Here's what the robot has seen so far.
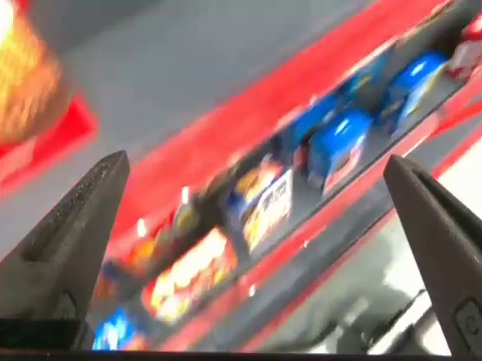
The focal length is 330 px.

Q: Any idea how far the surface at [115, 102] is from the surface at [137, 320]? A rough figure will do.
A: 409 mm
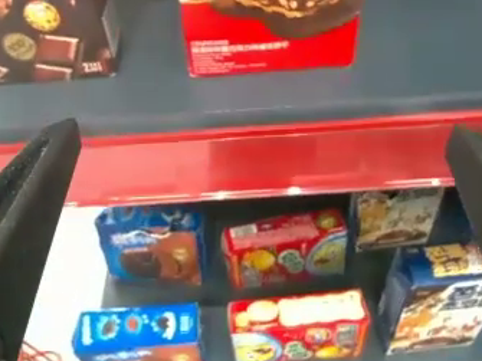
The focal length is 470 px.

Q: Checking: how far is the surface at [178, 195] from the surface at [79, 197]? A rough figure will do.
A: 55 mm
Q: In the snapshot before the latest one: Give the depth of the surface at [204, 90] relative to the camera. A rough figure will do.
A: 232 mm
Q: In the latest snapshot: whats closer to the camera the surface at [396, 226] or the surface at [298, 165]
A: The surface at [298, 165]
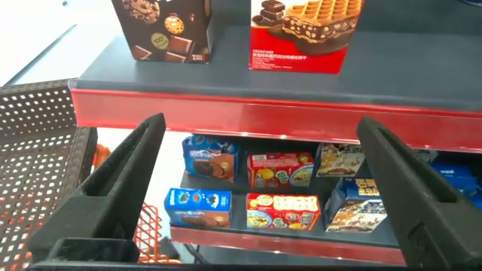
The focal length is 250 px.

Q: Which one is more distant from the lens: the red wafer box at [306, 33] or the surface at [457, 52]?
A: The surface at [457, 52]
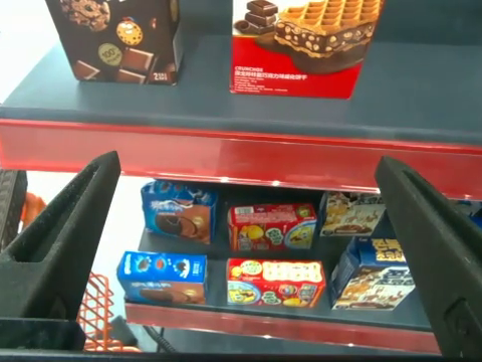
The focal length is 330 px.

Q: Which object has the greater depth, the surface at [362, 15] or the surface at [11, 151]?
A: The surface at [11, 151]
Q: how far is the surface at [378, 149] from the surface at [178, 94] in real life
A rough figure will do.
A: 155 mm
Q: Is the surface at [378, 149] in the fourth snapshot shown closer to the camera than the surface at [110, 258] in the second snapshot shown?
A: Yes
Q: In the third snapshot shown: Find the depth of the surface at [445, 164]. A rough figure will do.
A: 507 mm
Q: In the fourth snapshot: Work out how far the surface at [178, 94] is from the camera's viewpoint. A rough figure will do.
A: 256 mm
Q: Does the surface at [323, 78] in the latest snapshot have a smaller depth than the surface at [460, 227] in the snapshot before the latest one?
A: No
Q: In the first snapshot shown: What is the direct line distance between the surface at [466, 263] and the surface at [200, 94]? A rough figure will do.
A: 189 mm
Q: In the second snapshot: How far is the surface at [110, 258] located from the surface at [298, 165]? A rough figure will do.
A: 428 mm
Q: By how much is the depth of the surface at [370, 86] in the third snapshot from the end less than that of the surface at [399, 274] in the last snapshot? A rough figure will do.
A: 209 mm
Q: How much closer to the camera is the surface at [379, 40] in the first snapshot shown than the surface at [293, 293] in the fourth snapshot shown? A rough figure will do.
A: 232 mm
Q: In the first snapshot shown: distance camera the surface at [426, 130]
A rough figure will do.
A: 678 mm
